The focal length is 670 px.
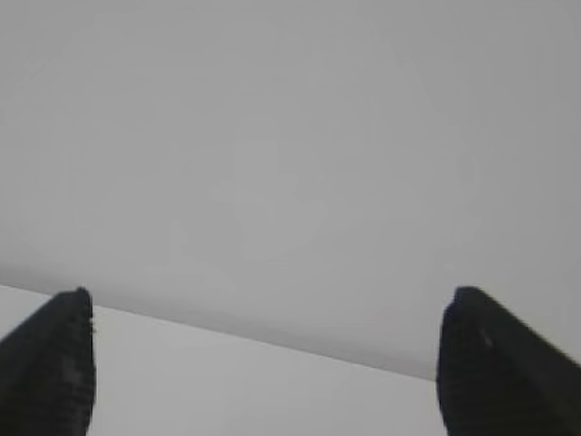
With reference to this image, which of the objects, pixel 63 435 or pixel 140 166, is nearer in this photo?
pixel 63 435

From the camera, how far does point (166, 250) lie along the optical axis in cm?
50.6

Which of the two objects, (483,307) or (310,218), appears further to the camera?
(310,218)

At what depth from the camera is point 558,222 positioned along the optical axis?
0.430m

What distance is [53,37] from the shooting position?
430 mm

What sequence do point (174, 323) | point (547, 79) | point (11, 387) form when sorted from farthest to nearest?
point (174, 323) > point (547, 79) > point (11, 387)

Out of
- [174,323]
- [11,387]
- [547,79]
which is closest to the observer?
[11,387]

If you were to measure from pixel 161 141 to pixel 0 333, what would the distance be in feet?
0.598

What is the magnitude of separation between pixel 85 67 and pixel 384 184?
0.701 feet

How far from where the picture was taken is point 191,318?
21.07 inches

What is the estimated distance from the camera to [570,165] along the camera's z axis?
0.408 meters

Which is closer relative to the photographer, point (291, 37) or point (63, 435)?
point (63, 435)

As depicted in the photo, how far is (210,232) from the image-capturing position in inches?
19.24

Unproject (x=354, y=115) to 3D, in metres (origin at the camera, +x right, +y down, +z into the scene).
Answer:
(0.040, -0.065, 0.418)

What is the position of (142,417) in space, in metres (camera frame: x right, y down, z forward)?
(-0.095, 0.127, 0.435)

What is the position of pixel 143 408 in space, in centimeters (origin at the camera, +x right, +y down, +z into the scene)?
(-9.5, 12.3, 44.2)

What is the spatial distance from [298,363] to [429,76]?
22.9 cm

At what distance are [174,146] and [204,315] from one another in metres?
0.147

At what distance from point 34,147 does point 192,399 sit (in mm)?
211

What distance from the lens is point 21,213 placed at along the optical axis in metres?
0.515

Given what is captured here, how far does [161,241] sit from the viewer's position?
503mm

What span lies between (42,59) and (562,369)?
0.423 m

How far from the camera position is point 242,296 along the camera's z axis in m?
0.514
